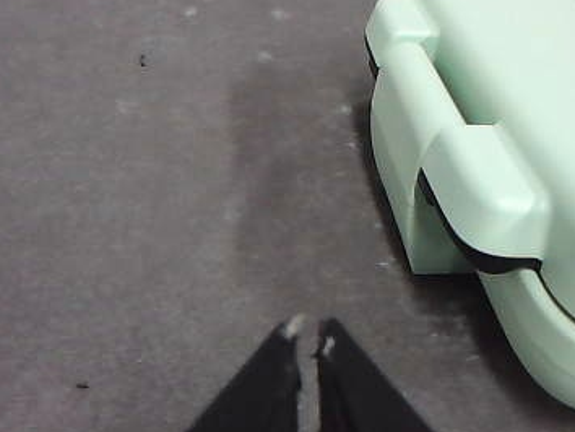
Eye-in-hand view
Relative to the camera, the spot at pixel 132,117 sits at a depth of 40 centimeters.
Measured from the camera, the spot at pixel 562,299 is 22 centimeters away.
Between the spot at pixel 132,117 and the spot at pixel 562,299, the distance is 25 centimeters.
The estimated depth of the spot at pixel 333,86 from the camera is 44 centimeters.
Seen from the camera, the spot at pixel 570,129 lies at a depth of 24 centimeters.
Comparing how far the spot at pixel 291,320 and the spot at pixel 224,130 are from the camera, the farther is the spot at pixel 224,130.
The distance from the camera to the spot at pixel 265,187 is 36 centimeters.
